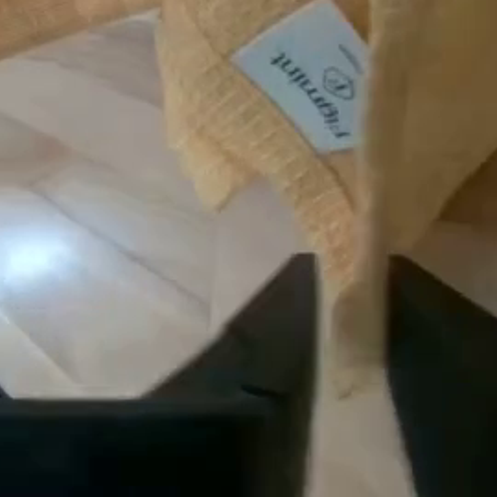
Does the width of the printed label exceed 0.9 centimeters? yes
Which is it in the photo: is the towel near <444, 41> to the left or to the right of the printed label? right
